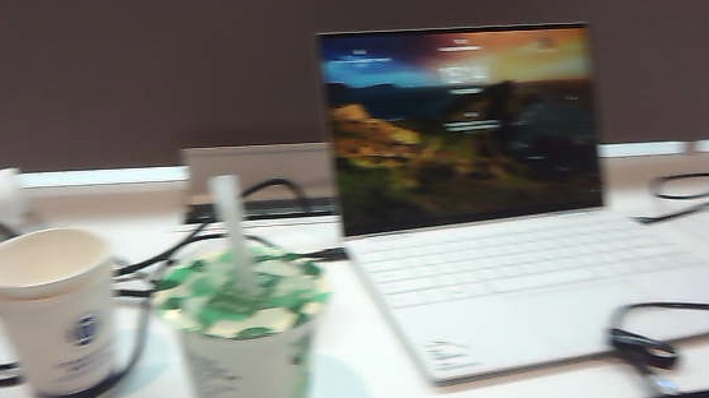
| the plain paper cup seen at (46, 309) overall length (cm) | 10.3 |
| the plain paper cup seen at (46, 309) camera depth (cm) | 31.5 |
